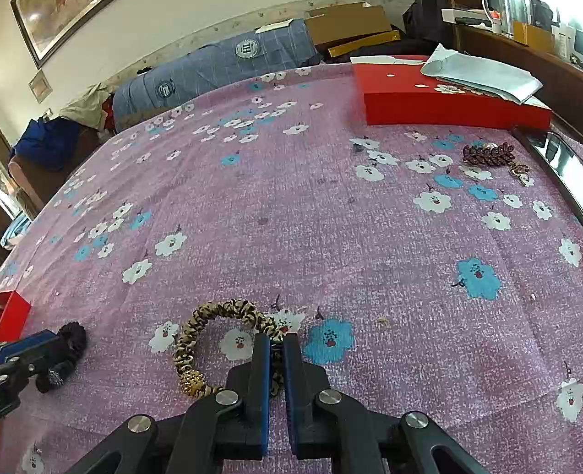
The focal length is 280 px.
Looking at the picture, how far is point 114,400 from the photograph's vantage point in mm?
117

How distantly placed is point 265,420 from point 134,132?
64.3 cm

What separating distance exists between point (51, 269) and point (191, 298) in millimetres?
226

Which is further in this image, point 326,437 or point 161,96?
point 161,96

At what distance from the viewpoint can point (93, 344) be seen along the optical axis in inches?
5.86

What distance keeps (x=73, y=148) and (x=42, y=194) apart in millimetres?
367

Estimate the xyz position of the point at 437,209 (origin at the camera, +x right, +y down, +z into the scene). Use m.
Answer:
(0.096, -0.020, 0.168)

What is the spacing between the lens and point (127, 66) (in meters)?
1.560

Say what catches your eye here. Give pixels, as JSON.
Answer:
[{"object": "phone", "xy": [574, 186]}, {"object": "leopard-print hair tie", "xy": [199, 324]}]

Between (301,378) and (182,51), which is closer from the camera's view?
(301,378)

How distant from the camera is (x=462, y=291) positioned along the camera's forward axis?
0.124m

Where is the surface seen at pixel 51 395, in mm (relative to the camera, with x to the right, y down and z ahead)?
(-173, 109, 121)

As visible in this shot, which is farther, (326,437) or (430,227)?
(430,227)

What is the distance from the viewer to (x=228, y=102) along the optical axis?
0.457 m

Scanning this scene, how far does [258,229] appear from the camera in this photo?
0.190 m

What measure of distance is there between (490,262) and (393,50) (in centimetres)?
109.8

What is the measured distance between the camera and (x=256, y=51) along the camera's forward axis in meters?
1.247

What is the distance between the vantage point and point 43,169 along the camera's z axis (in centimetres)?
120.7
